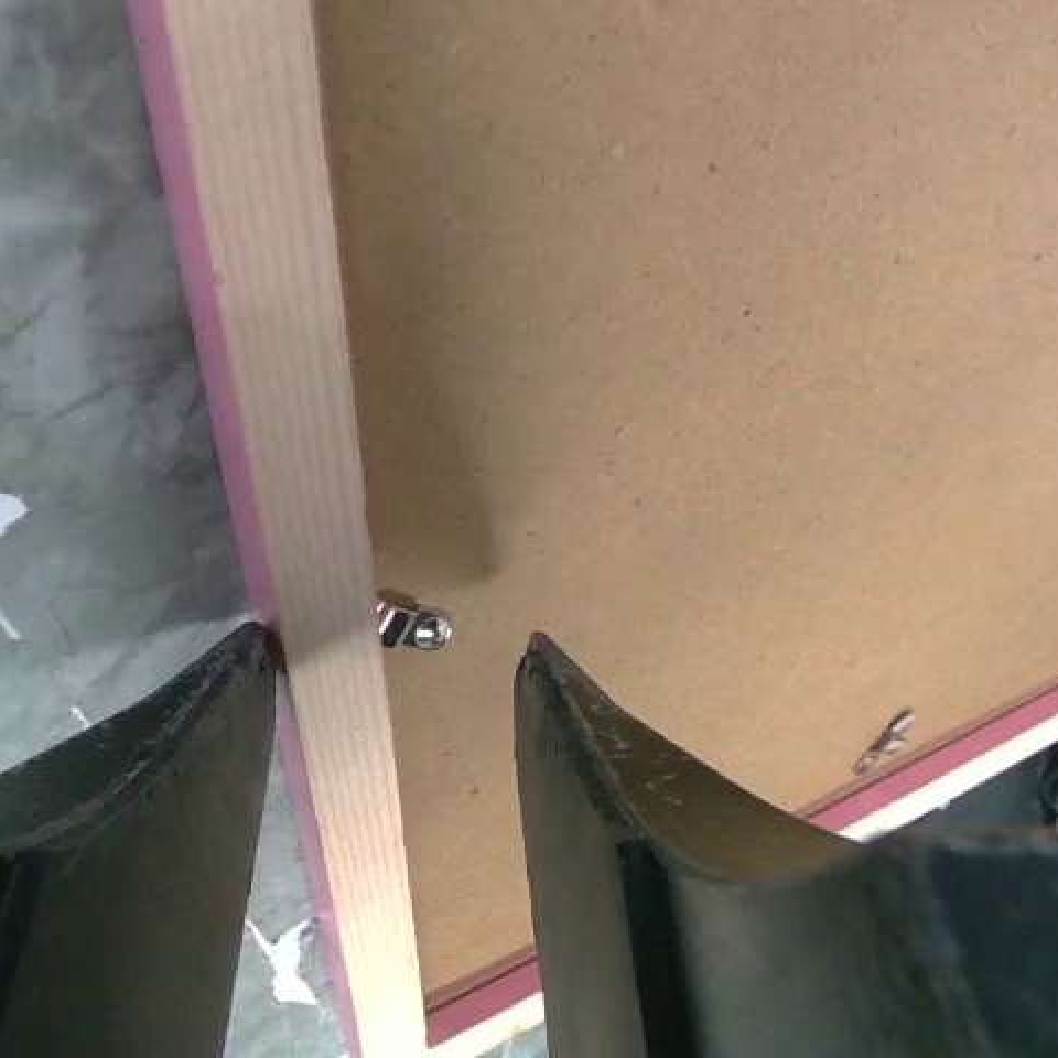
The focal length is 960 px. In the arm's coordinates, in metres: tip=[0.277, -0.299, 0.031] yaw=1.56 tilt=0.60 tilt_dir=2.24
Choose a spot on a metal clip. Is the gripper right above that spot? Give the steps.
Metal clip: at (415, 627)
Going straight down, the gripper lands at: (396, 644)
Error right in the image ≈ 0.007 m
Error up in the image ≈ -0.004 m
Image right, in the arm's axes = (cos(yaw), sin(yaw)) = (cos(1.56), sin(1.56)) = (0.011, 1.000)
Image up, in the arm's axes = (-sin(yaw), cos(yaw)) = (-1.000, 0.011)
Move = error right × image right + error up × image up = 0.007 × (0.011, 1.000) + (-0.004) × (-1.000, 0.011) = (0.004, 0.007) m
New position = tip + move = (0.277, -0.299) + (0.004, 0.007) = (0.281, -0.292) m
Distance to move = √(0.004² + 0.007²) = 0.008 m
Lined up (within 0.02 m)? 0.008 < 0.02, so yes
